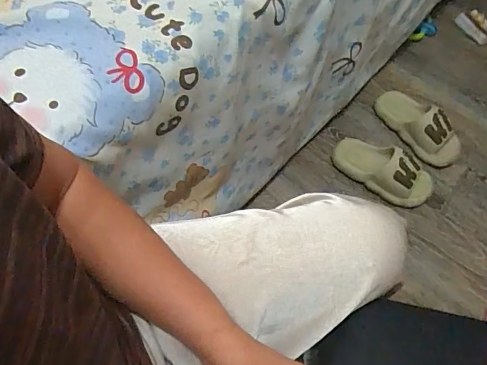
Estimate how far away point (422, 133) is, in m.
0.98
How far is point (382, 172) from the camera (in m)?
0.94
